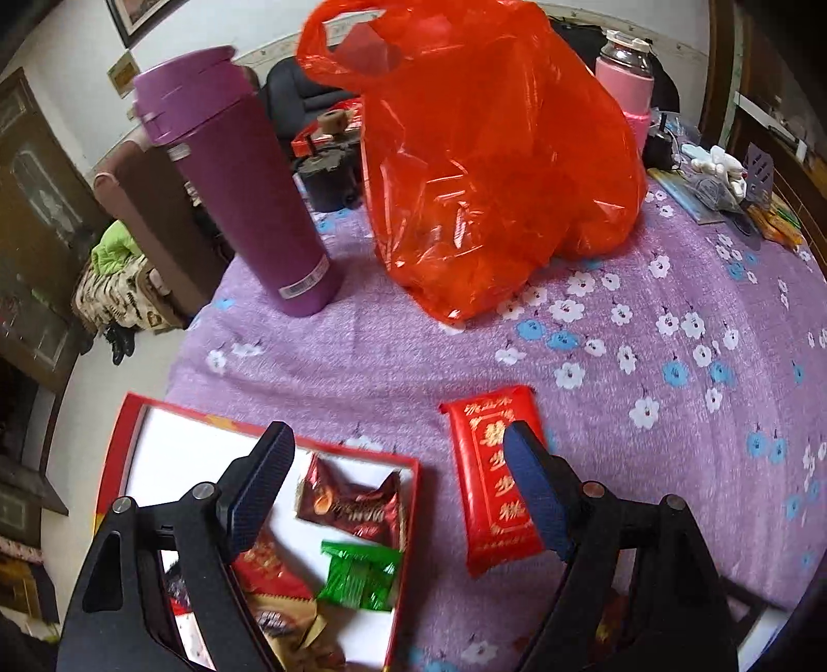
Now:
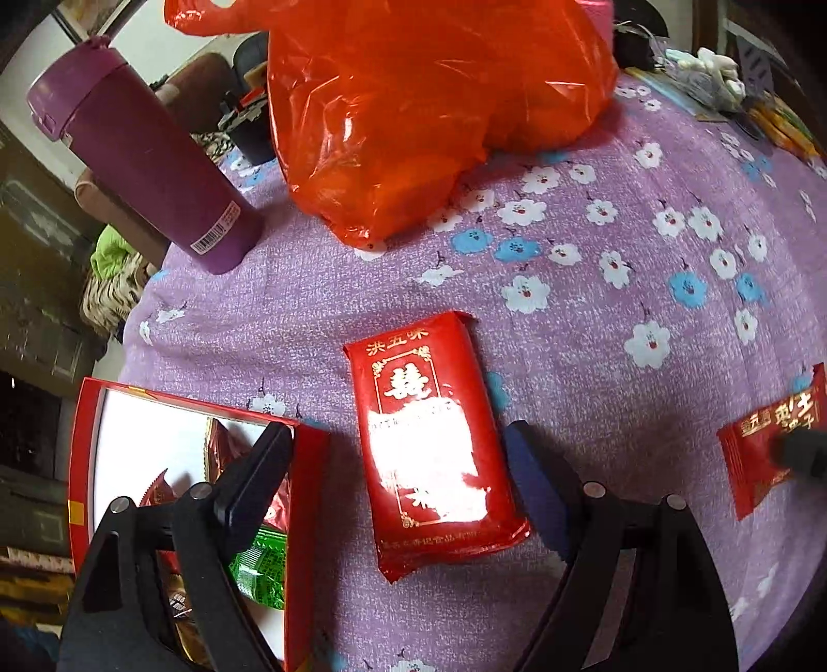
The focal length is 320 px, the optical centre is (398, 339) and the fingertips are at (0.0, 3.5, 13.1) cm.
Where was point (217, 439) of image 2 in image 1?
[320, 473]
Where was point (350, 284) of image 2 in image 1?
[436, 352]
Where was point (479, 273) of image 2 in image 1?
[540, 357]
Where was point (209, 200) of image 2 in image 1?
[303, 249]
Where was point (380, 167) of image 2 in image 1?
[481, 266]
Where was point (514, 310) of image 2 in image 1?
[560, 386]
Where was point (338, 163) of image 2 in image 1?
[450, 256]
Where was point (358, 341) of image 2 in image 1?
[457, 402]
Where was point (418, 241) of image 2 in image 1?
[491, 325]
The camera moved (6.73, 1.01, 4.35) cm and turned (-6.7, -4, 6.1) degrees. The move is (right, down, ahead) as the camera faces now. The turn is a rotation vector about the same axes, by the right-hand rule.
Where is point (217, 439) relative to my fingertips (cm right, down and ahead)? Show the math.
In image 1: (320, 473)
Lens distortion: too large to triangulate
Estimated depth ≈ 14.0 cm
Right of the camera ≈ -9.3 cm
Down from the camera ≈ 5.2 cm
Offset = (right, down, depth) - fingertips = (-9.3, 5.2, 14.0) - (0.0, 3.5, 13.1) = (-9.3, 1.7, 0.9) cm
Would the fingertips close on that exact spot? no
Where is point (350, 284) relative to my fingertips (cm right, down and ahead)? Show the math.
In image 1: (436, 352)
Lens distortion: small
With the camera's turn undone = (436, 352) rotated by (6.7, 4, -6.1) degrees = (458, 309)
Shift in x = 458 - 350 = 108 px
Pixels from centre = 458 - 398 = 60 px
Depth = (focal length × move right - pixels from centre × move ahead) / shift = (320 × 6.73 - 60 × 4.35) / 108 = (2153.6 - 261) / 108 = 1892.6 / 108 = 17.5 cm
Right of the camera = (x - centre x) × depth / focal length = (350 - 398) × 17.5 / 320 = -2.6 cm
Down from the camera = (y - centre y) × depth / focal length = (284 - 339) × 17.5 / 320 = -3.0 cm
Offset = (right, down, depth) - fingertips = (-2.6, -3.0, 17.5) - (0.0, 3.5, 13.1) = (-2.6, -6.5, 4.4) cm
Would the fingertips close on that exact spot? no
